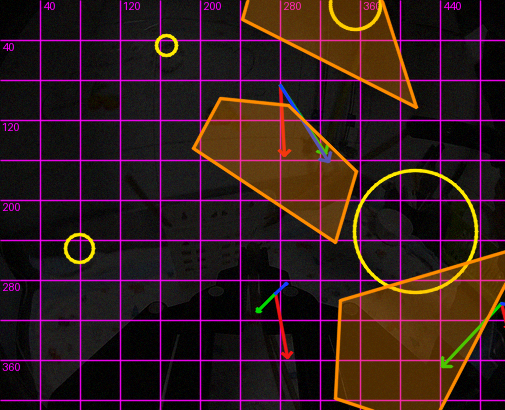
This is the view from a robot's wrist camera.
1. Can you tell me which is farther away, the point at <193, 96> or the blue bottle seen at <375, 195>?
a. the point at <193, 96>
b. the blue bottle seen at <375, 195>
b
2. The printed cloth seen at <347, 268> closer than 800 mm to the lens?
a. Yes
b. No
a
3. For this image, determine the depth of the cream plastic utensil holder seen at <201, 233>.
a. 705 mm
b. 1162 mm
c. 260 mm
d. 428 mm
c
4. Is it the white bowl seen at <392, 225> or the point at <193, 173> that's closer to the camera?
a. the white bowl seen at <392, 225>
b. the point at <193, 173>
b
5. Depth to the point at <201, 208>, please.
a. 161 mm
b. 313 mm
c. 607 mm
b
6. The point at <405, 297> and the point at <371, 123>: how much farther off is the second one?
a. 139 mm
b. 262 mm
b
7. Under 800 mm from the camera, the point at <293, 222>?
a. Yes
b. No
a
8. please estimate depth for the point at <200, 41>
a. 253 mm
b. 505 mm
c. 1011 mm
a
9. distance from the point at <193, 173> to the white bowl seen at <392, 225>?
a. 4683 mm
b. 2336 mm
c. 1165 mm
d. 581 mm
d
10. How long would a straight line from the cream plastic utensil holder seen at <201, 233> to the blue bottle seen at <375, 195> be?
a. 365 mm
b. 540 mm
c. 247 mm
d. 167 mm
b
